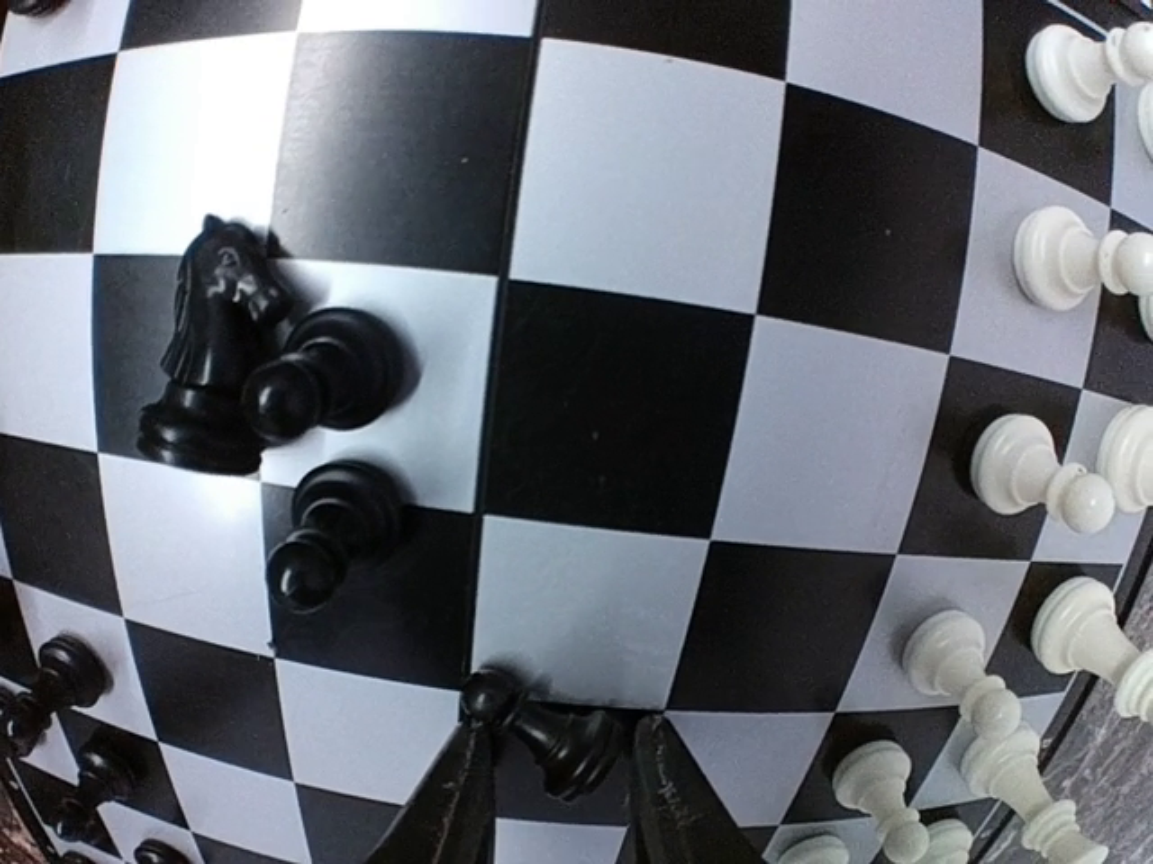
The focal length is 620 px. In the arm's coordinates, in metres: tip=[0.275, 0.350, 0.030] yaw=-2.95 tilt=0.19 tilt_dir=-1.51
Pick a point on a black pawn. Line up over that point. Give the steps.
Black pawn: pixel (573, 747)
Going straight down, the gripper lands at: (562, 746)
Gap right in the image ≈ 0.001 m
Gap up in the image ≈ 0.006 m
Image right, in the arm's axes = (cos(yaw), sin(yaw)) = (cos(-2.95), sin(-2.95)) = (-0.982, -0.190)
Image up, in the arm's axes = (-sin(yaw), cos(yaw)) = (0.190, -0.982)
Move = gap right × image right + gap up × image up = 0.001 × (-0.982, -0.190) + 0.006 × (0.190, -0.982) = (0.000, -0.006) m
Target = tip + move = (0.275, 0.350) + (0.000, -0.006) = (0.275, 0.344) m
Length of the move = √(0.000² + (-0.006)²) = 0.006 m
Lined up before moving (within 0.02 m)? 0.006 < 0.02, so yes
